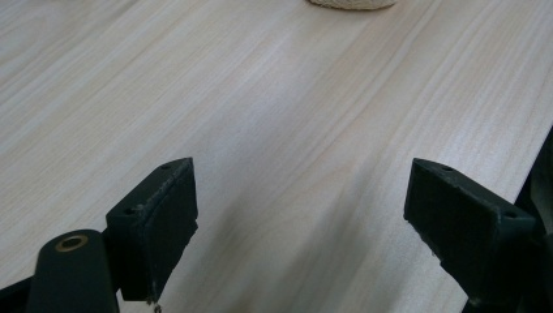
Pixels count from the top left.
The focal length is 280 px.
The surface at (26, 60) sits 14.9 cm from the camera.
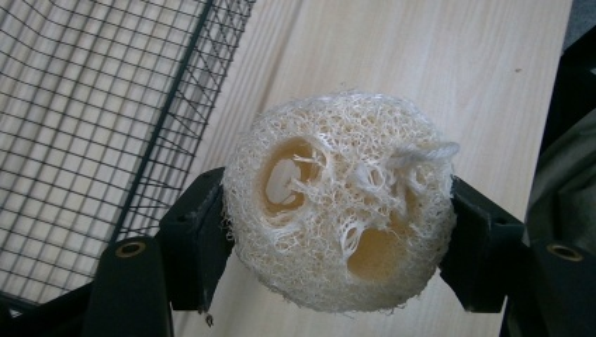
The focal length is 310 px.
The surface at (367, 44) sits 24.3 cm from the camera.
